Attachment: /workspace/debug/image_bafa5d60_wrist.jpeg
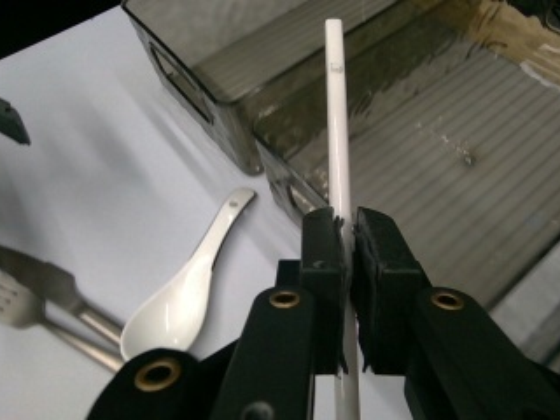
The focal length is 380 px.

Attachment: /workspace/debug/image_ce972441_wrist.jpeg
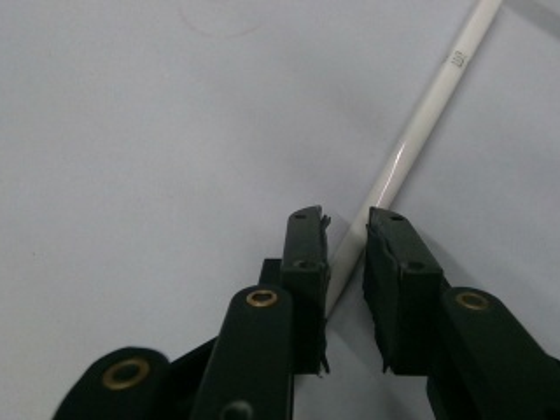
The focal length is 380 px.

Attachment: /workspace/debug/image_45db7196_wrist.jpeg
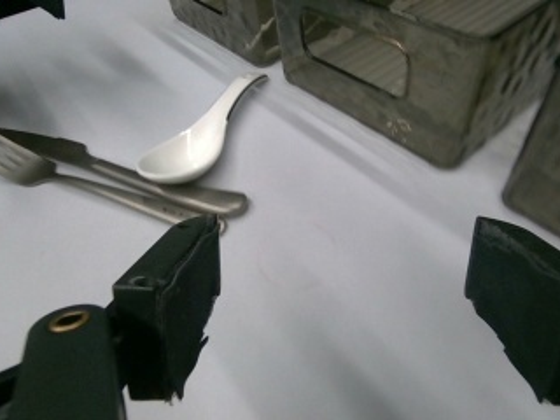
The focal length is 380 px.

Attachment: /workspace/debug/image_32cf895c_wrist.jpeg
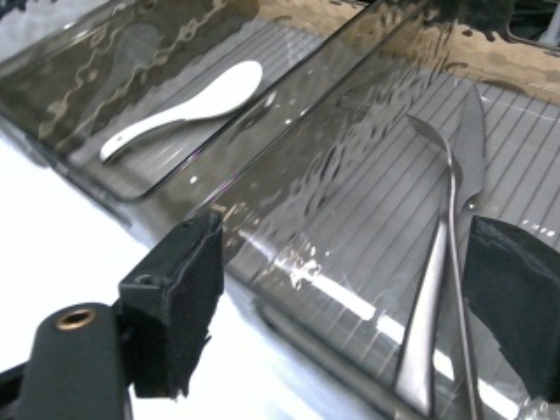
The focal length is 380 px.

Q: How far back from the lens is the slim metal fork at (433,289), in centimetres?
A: 18.8
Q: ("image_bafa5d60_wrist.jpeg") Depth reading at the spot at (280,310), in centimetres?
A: 6.7
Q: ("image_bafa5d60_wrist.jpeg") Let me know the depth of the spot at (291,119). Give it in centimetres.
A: 23.7
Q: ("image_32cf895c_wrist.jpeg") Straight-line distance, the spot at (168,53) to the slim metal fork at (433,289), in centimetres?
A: 27.5
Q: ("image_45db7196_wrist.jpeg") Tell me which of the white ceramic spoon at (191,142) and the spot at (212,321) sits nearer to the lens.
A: spot at (212,321)
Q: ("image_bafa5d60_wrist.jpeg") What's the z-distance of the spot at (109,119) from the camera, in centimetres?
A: 34.8
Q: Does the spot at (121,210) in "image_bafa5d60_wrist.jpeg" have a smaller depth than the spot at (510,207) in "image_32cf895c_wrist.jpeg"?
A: no
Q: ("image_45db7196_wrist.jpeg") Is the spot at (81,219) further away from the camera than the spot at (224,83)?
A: no
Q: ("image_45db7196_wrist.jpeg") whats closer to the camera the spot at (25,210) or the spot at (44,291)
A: spot at (44,291)
